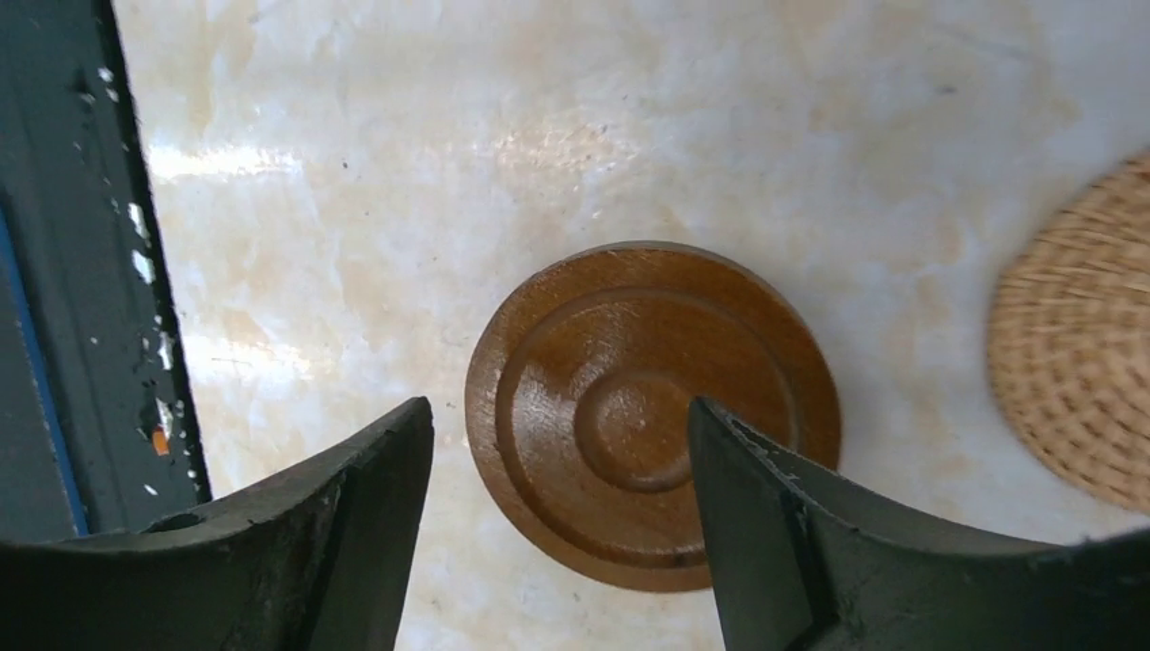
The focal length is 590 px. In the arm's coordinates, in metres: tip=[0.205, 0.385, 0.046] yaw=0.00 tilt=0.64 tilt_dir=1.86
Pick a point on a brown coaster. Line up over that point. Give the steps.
Brown coaster: at (644, 326)
Going straight down, the gripper lands at: (579, 376)
Error right in the image ≈ 0.018 m
Error up in the image ≈ 0.017 m
Image right, in the arm's axes = (cos(yaw), sin(yaw)) = (cos(0.00), sin(0.00)) = (1.000, 0.000)
Image up, in the arm's axes = (-sin(yaw), cos(yaw)) = (0.000, 1.000)
Move = error right × image right + error up × image up = 0.018 × (1.000, 0.000) + 0.017 × (0.000, 1.000) = (0.018, 0.017) m
Goal = tip + move = (0.205, 0.385) + (0.018, 0.017) = (0.223, 0.402) m
Length of the move = √(0.018² + 0.017²) = 0.025 m
Lined up before the move (within 0.02 m)? 0.025 ≥ 0.02, so no
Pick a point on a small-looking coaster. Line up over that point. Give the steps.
Small-looking coaster: at (1067, 351)
Going straight down, the gripper lands at: (579, 376)
Error right in the image ≈ 0.123 m
Error up in the image ≈ 0.017 m
Image right, in the arm's axes = (cos(yaw), sin(yaw)) = (cos(0.00), sin(0.00)) = (1.000, 0.000)
Image up, in the arm's axes = (-sin(yaw), cos(yaw)) = (0.000, 1.000)
Move = error right × image right + error up × image up = 0.123 × (1.000, 0.000) + 0.017 × (0.000, 1.000) = (0.123, 0.017) m
Goal = tip + move = (0.205, 0.385) + (0.123, 0.017) = (0.328, 0.402) m
Length of the move = √(0.123² + 0.017²) = 0.124 m
Lined up before the move (within 0.02 m)? 0.124 ≥ 0.02, so no
